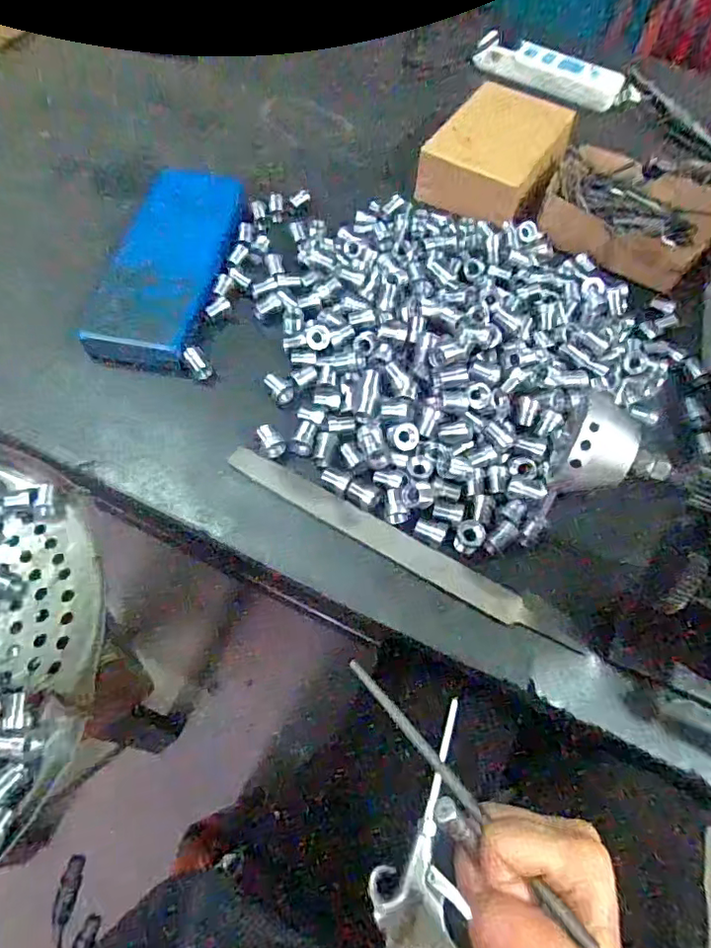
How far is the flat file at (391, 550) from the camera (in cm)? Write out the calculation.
Opposite edges: (228, 462), (585, 645)
Real size ≈ 30.5 cm
Apparent size = √((585 - 228)² + (645 - 462)²) = 401 px
Focal length ≈ 560 px
Distance from the camera = focal length × real size / apparent size = 560 × 30.5 / 401 = 42.6 cm
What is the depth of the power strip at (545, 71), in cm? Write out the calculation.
Opposite edges: (476, 48), (638, 102)
Real size ≈ 23.7 cm
Apparent size = √((638 - 476)² + (102 - 48)²) = 171 px
Distance from the camera = focal length × real size / apparent size = 560 × 23.7 / 171 = 77.6 cm
